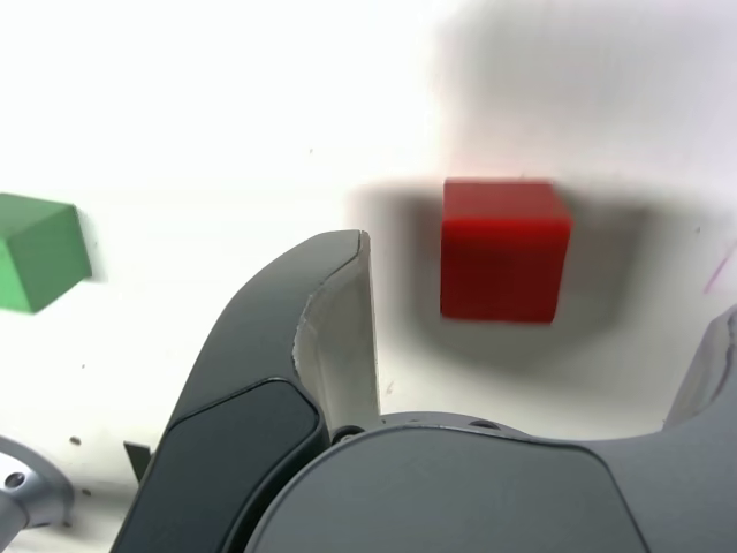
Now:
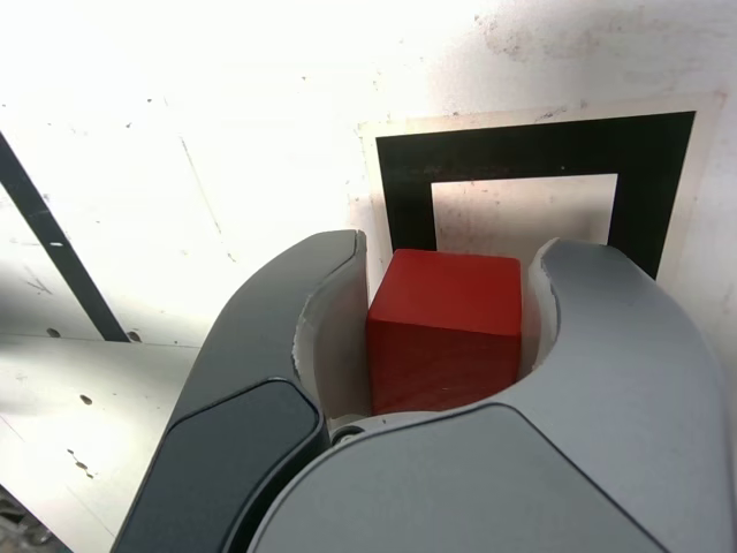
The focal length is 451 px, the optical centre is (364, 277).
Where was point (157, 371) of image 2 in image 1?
out of view
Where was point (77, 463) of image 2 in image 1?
out of view
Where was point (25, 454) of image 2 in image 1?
out of view
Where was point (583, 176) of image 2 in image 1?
out of view
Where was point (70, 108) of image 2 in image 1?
hidden
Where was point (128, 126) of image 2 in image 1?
hidden
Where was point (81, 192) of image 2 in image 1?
hidden
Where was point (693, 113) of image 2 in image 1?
out of view
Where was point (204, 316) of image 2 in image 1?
out of view
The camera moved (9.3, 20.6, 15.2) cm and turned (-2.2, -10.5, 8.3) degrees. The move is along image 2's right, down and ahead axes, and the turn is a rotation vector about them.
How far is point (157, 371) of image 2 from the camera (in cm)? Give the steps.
Match in image 1: out of view, so can't triangulate
Depth by eye ~ 27.8 cm
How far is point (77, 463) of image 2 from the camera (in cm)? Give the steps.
Match in image 1: out of view, so can't triangulate
Depth by eye ~ 39.6 cm
